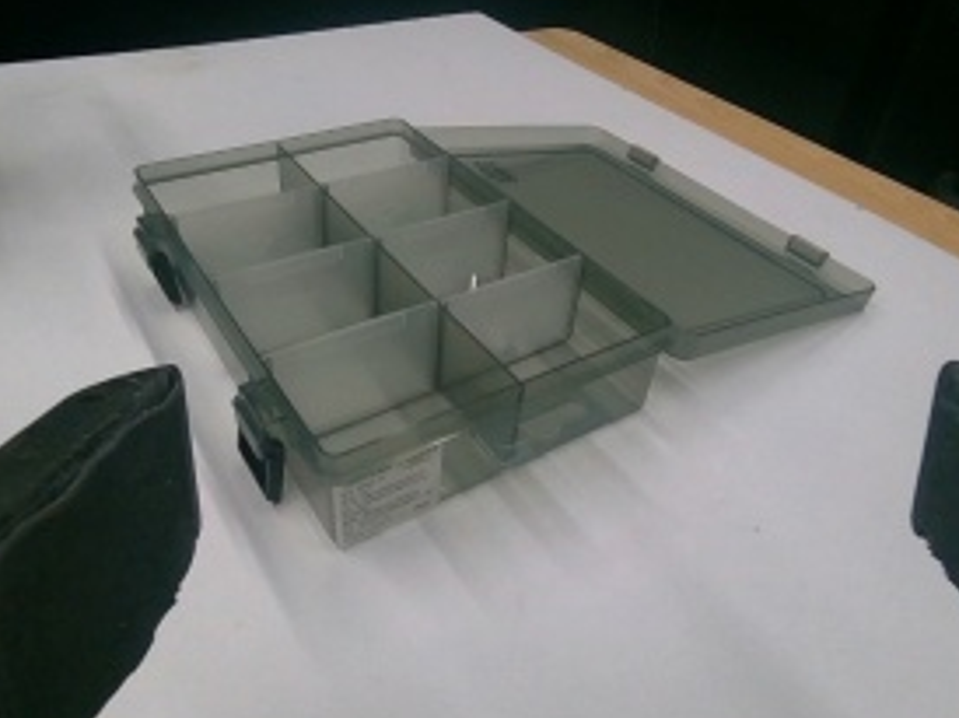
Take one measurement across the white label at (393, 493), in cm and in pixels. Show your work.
True size ≈ 3.2 cm
Edges: (339, 518), (438, 474)
Apparent size = √((438 - 339)² + (518 - 474)²) = 108 px
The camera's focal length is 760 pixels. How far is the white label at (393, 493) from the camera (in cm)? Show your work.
Depth = focal length × true size / apparent size = 760 × 3.2 / 108 = 22.5 cm
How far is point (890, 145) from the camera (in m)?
1.421
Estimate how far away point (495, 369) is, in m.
0.241
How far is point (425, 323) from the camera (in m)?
0.259
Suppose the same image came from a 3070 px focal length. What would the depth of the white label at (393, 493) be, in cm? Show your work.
Depth = focal length × true size / apparent size = 3070 × 3.2 / 108 = 91.0 cm
